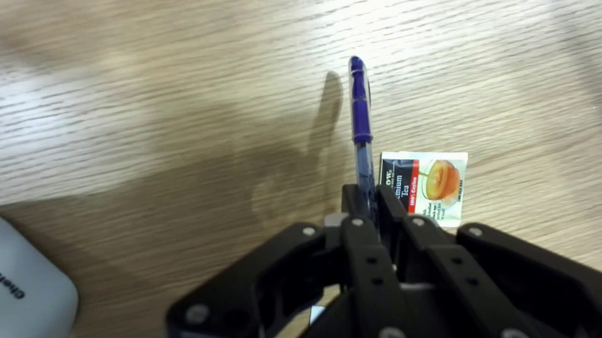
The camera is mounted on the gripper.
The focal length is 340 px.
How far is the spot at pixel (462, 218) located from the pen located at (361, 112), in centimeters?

It's about 14.2 cm.

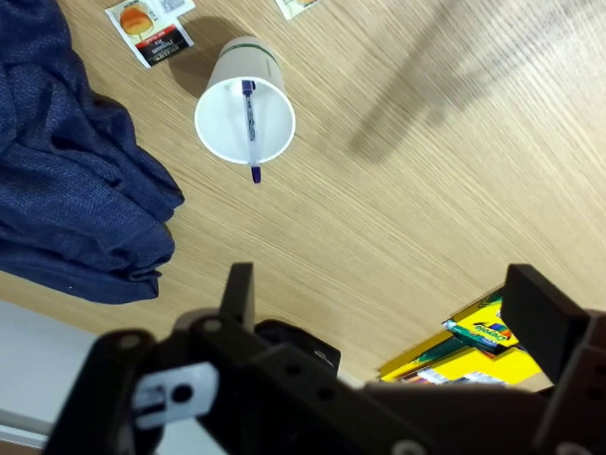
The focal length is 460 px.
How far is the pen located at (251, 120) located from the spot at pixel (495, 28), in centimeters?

It's about 26.0 cm.

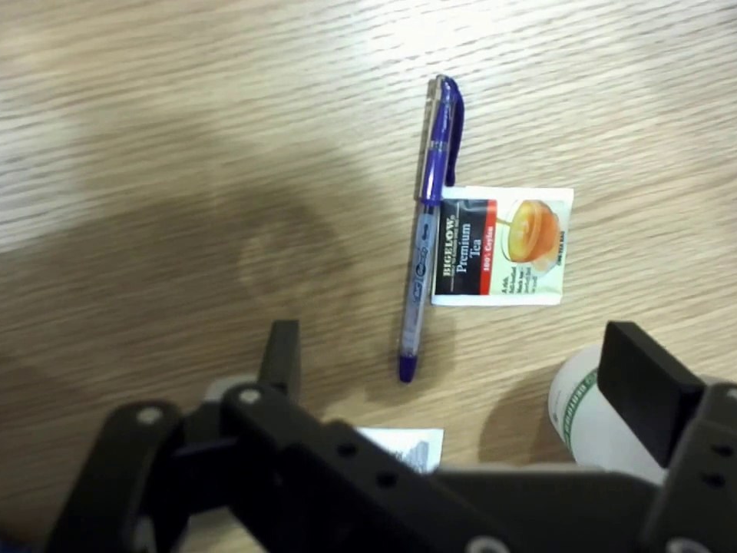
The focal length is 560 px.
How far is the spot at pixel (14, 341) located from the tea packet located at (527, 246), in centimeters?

It's about 24.1 cm.

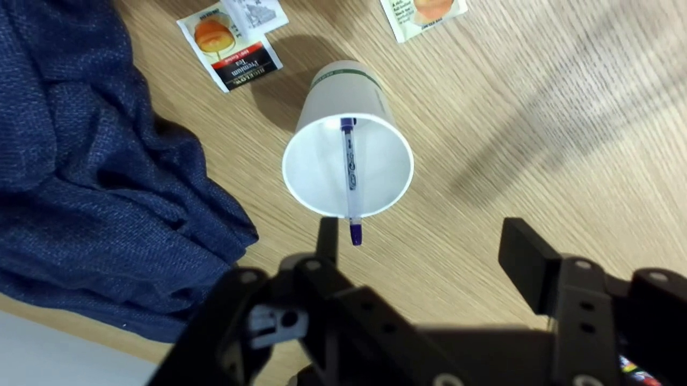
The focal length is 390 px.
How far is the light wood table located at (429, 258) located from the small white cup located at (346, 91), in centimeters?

It's about 28.9 cm.

